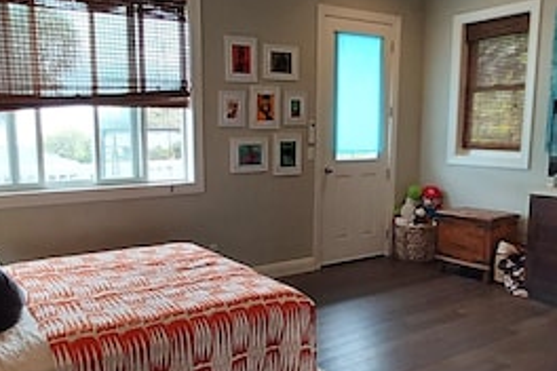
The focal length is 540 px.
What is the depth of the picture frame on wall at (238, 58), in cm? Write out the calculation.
Edges: (240, 35), (240, 82)
Actual size ≈ 34.8 cm
Apparent size = 82 - 35 = 47 px
Depth = focal length × actual size / apparent size = 540 × 34.8 / 47 = 399.8 cm
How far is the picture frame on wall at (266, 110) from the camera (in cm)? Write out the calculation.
Edges: (265, 86), (265, 129)
Actual size ≈ 33.6 cm
Apparent size = 129 - 86 = 43 px
Depth = focal length × actual size / apparent size = 540 × 33.6 / 43 = 422.0 cm
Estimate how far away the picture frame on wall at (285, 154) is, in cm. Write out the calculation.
Edges: (287, 133), (287, 175)
Actual size ≈ 34.7 cm
Apparent size = 175 - 133 = 42 px
Depth = focal length × actual size / apparent size = 540 × 34.7 / 42 = 446.1 cm
